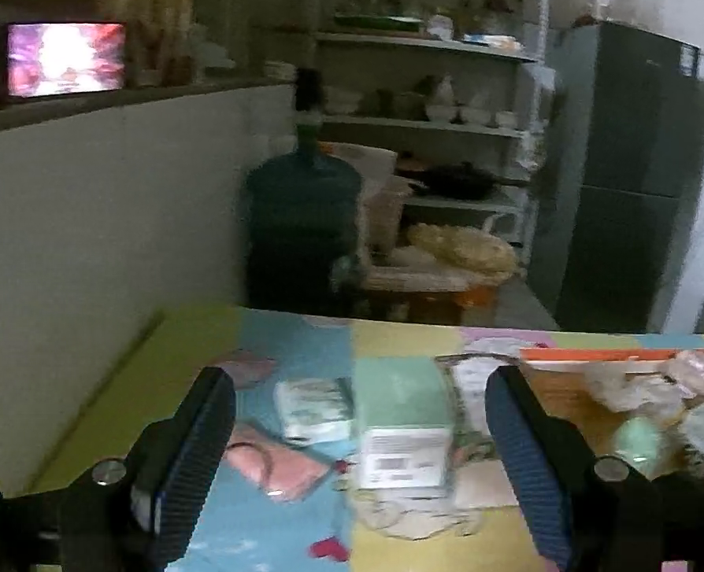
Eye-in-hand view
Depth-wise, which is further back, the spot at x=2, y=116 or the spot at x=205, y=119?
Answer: the spot at x=205, y=119
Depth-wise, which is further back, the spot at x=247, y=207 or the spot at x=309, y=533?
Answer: the spot at x=247, y=207
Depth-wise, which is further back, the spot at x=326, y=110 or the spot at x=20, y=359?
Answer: the spot at x=326, y=110
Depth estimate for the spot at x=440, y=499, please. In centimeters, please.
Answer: 33.4 cm
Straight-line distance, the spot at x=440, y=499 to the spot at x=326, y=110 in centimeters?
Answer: 188.1 cm
